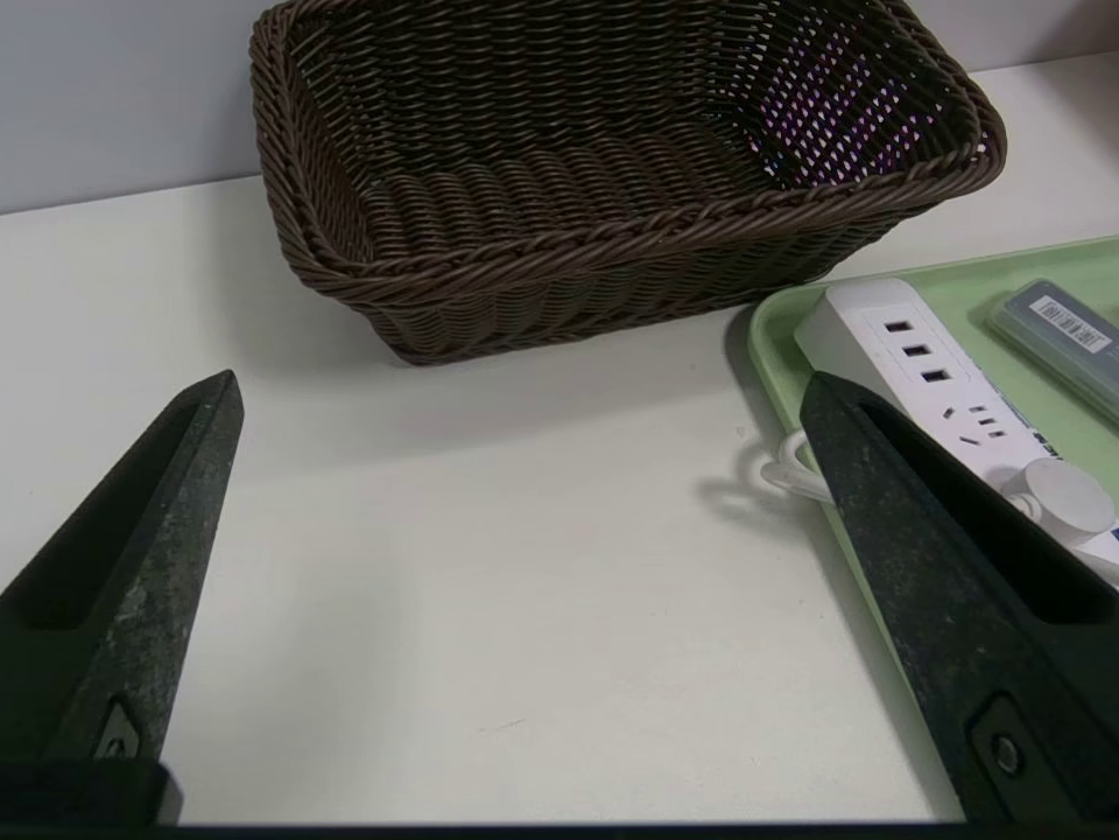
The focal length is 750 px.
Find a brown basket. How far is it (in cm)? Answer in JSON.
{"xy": [568, 170], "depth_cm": 43.1}
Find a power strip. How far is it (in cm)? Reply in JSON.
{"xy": [873, 336], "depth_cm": 32.3}
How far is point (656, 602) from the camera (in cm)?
30.2
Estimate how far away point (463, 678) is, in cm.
29.0
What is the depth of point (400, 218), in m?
0.414
